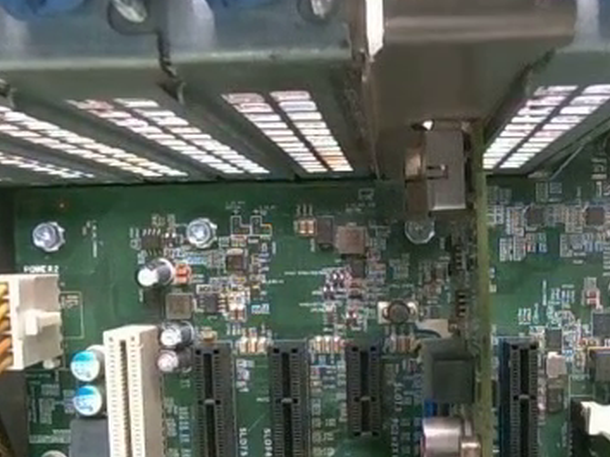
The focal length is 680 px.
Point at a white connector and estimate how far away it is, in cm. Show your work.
Pixel: (30, 292)
Edge pixels: (12, 274), (19, 370)
Size in pixels = sqrt((19 - 12)^2 + (370 - 274)^2) = 96 px
Real size ≈ 2.3 cm
Depth = focal length * real size / size in pixels = 680 * 2.3 / 96 = 16.3 cm
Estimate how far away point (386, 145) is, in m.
0.12
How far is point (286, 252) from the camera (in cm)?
18.4
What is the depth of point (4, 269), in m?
0.19
